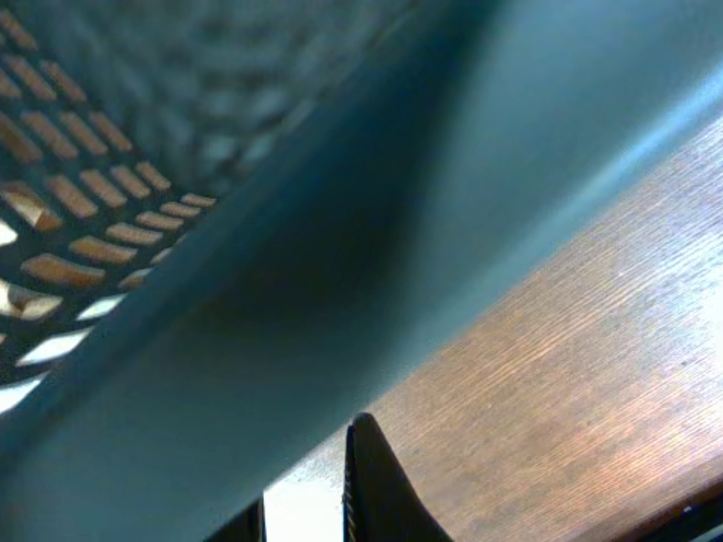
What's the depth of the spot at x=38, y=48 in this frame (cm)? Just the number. 25.9
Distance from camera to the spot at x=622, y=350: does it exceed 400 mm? No
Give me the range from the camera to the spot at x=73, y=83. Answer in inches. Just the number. 10.4
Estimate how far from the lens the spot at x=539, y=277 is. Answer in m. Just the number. 0.312
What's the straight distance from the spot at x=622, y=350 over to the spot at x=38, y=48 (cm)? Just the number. 39.1
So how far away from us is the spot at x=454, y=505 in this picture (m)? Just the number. 0.351
